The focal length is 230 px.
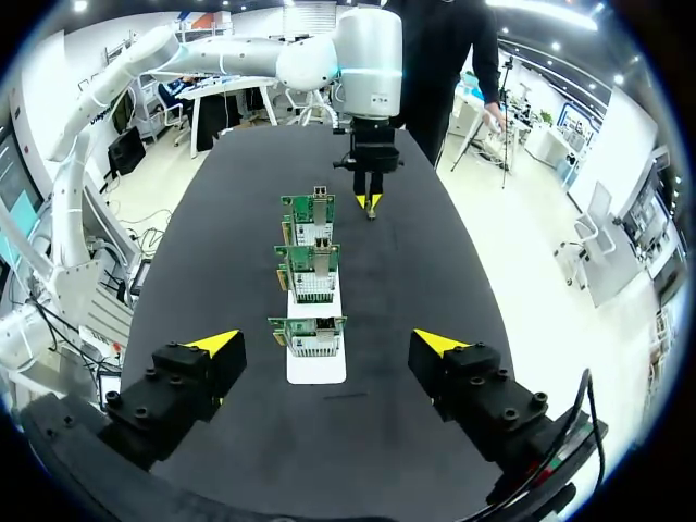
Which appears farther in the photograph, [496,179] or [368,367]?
[496,179]

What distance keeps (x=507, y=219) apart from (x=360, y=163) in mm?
2006

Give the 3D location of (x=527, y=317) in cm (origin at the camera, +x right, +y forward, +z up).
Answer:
(130.5, 111.3, -42.5)

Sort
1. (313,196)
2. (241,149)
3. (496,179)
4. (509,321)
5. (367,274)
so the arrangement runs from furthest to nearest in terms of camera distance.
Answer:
(496,179) > (509,321) > (241,149) > (367,274) > (313,196)

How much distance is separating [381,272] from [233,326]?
0.827 feet

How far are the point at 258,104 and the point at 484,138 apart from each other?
328.5 cm

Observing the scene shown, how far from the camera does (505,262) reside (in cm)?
137.3

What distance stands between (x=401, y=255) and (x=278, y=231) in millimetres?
230

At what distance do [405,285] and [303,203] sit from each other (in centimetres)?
21.0

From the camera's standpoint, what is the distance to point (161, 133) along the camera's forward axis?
2.60 metres

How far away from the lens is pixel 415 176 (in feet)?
1.78

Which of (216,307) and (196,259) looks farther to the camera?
(196,259)

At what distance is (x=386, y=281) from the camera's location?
0.37 meters

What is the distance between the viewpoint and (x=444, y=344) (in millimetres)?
91

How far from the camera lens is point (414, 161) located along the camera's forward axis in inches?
23.14

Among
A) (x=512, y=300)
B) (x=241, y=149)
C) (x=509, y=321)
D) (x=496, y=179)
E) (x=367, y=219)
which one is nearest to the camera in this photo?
(x=367, y=219)

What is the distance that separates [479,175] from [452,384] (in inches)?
103.71

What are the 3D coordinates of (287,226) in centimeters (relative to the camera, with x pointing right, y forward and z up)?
(-6.4, 30.0, 3.7)

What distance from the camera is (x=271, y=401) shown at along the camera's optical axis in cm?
25.3

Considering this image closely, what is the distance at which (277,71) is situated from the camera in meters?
0.23

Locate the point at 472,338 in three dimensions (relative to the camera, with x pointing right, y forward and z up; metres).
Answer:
(0.219, 0.305, -0.135)

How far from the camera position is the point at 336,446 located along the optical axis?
219 millimetres

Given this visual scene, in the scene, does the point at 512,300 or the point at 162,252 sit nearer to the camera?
the point at 162,252
